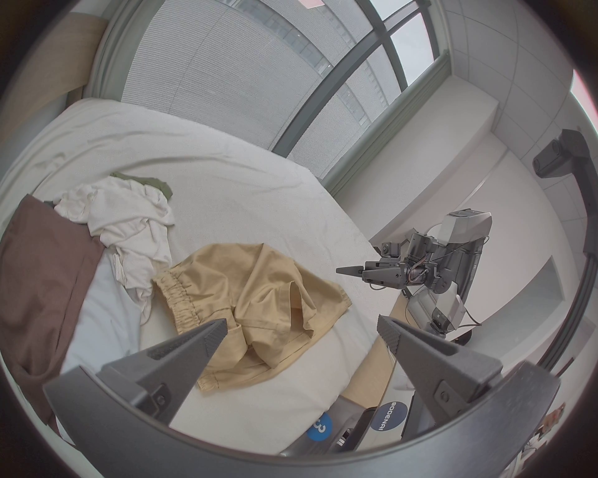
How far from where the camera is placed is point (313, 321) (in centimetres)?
38.7

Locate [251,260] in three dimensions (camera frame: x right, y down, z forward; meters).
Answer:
(-0.102, 0.045, 0.338)

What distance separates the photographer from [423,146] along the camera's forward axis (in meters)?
1.492

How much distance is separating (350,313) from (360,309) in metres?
0.082

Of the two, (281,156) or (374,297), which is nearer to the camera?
(374,297)

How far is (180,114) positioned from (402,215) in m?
2.520

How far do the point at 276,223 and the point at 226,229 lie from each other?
203 millimetres

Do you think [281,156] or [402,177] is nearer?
[281,156]

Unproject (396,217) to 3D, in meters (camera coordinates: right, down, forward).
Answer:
(1.240, -0.272, 1.855)

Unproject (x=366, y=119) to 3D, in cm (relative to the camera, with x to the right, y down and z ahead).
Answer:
(76.4, -136.1, 148.3)

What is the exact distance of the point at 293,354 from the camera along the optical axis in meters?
0.291

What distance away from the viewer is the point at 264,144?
134.1cm

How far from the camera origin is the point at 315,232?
726 mm

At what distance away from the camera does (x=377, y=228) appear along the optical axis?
195.2 cm

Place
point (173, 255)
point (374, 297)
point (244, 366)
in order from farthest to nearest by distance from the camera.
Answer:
point (374, 297), point (173, 255), point (244, 366)

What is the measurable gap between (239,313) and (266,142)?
1501 mm

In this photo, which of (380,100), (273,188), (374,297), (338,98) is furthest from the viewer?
(380,100)

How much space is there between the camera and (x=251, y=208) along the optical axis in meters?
0.544

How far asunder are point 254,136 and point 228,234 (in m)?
1.219

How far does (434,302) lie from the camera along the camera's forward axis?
5.591ft

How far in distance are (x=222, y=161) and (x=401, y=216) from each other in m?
2.129

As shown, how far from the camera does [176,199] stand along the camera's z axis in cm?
35.8

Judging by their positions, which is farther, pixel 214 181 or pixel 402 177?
pixel 402 177
